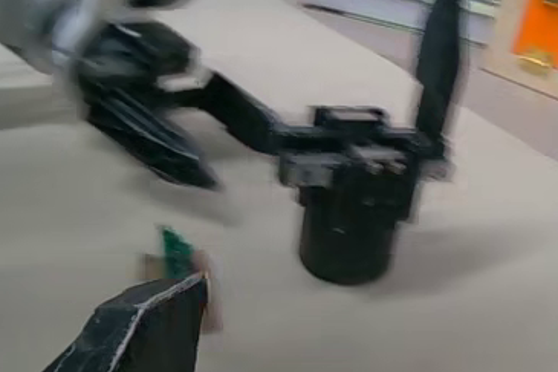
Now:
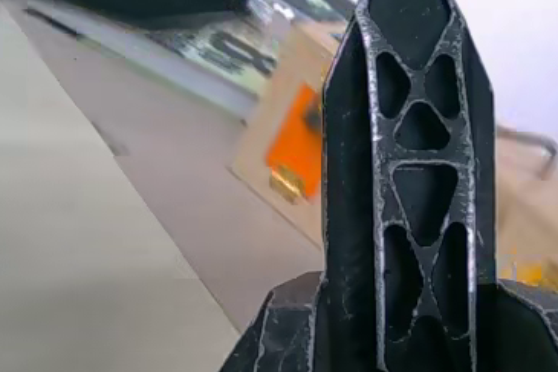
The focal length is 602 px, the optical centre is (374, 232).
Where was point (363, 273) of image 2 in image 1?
moved
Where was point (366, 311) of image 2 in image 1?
moved
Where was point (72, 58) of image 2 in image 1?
[344, 25]
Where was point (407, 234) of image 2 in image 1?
moved
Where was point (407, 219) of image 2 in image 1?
moved
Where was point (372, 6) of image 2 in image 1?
moved
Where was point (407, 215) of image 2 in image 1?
moved
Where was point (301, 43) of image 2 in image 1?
out of view
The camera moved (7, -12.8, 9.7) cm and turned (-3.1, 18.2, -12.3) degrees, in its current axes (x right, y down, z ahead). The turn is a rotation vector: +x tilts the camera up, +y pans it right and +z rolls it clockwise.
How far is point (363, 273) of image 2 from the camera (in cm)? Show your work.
Match in image 1: it moved, so can't triangulate
Estimated depth ≈ 9.1 cm
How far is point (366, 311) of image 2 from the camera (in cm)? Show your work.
Match in image 1: it moved, so can't triangulate
Estimated depth ≈ 9.0 cm
